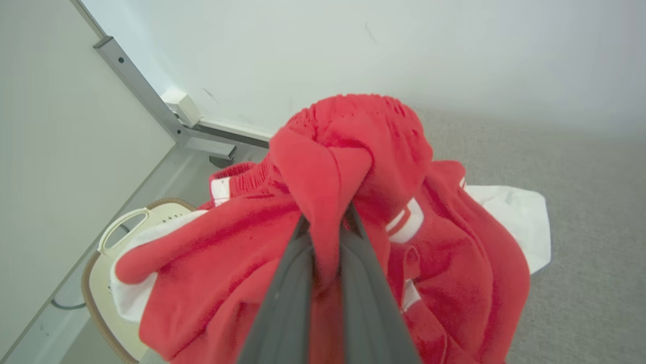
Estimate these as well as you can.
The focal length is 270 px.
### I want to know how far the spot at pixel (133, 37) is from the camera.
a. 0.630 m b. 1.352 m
a

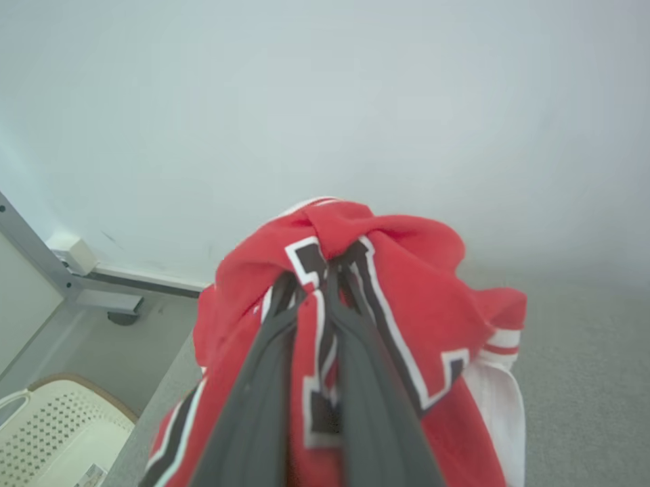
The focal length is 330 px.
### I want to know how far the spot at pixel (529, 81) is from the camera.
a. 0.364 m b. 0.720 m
a

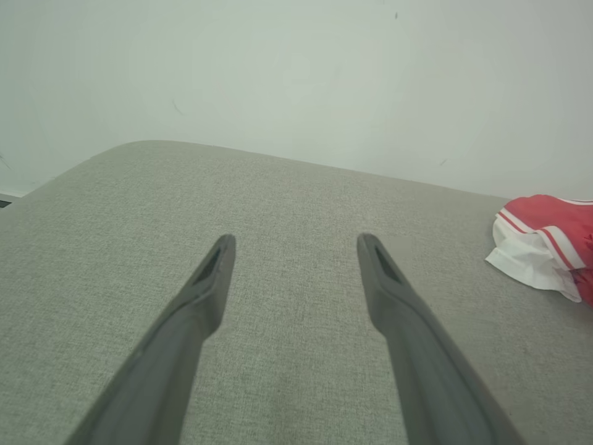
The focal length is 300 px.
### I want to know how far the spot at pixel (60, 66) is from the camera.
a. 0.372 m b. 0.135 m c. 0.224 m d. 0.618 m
d

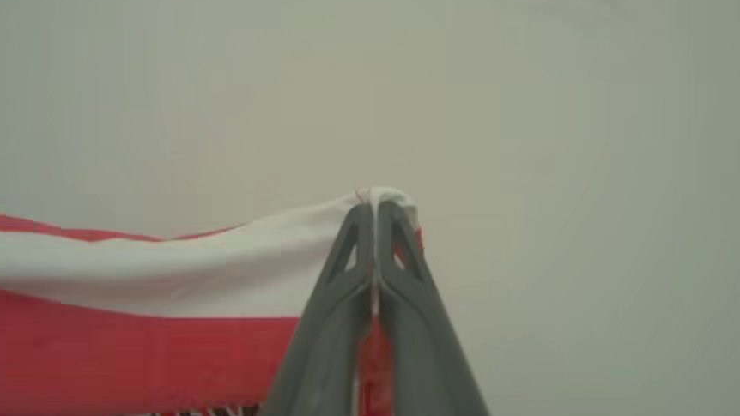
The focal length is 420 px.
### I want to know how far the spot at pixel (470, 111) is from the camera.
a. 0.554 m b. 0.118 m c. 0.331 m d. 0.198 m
c

